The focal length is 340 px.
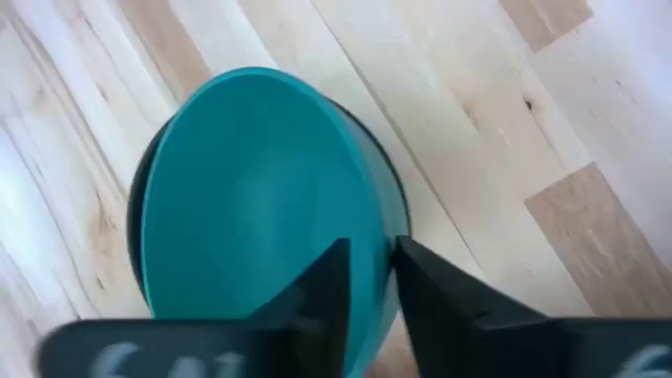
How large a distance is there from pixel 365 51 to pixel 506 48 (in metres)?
0.088

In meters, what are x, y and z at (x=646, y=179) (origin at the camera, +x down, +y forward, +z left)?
(-0.008, 0.197, -0.180)

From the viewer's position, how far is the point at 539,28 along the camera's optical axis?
0.204m

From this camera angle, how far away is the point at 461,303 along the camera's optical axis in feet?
0.206

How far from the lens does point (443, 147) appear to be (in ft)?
0.718

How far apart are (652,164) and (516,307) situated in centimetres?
20.5

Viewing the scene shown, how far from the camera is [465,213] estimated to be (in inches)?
8.59

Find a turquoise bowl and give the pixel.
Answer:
(263, 189)

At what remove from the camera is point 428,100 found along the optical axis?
219 millimetres

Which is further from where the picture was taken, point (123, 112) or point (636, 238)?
point (123, 112)

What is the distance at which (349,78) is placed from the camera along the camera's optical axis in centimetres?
22.9

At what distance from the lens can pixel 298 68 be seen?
236 millimetres

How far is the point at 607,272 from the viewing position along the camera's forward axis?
203 mm

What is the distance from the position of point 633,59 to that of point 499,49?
0.242 feet

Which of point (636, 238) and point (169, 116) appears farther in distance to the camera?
point (169, 116)

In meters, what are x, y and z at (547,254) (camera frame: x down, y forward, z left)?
(0.039, 0.210, -0.129)

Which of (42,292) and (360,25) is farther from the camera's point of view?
(42,292)

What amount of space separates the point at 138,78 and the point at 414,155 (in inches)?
8.62
